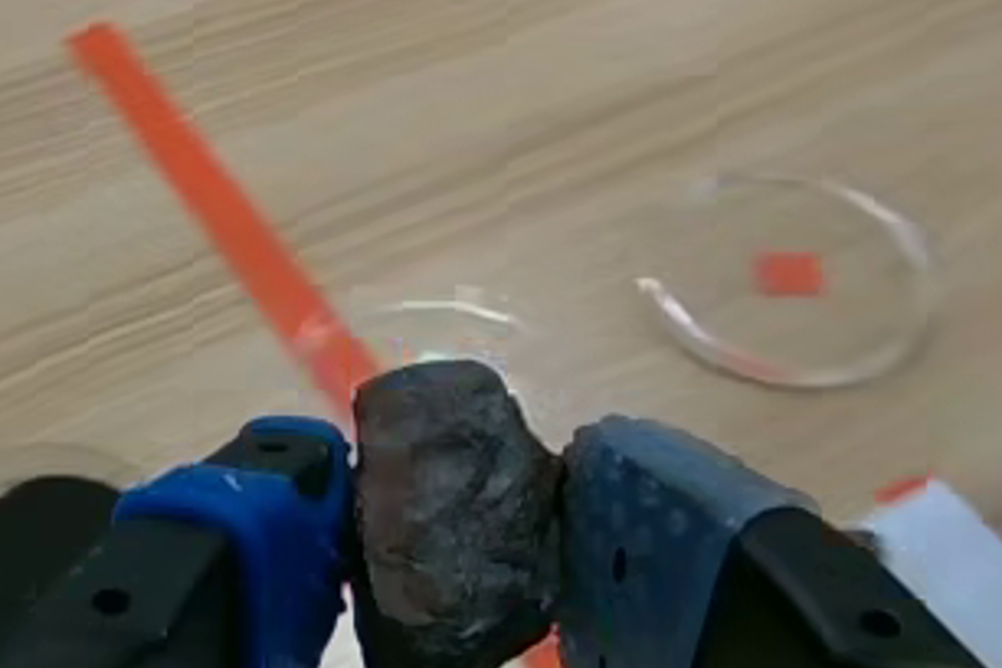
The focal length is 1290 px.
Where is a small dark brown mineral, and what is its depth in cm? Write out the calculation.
Position in the image: (453, 581)
Endpoints: (359, 532), (559, 535)
Size in the image = √((559 - 359)² + (535 - 532)²) = 200 px
Actual size ≈ 2.3 cm
Depth = focal length × actual size / size in the image = 1290 × 2.3 / 200 = 14.8 cm
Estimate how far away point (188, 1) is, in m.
0.51
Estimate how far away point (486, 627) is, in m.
0.14
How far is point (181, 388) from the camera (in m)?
0.39
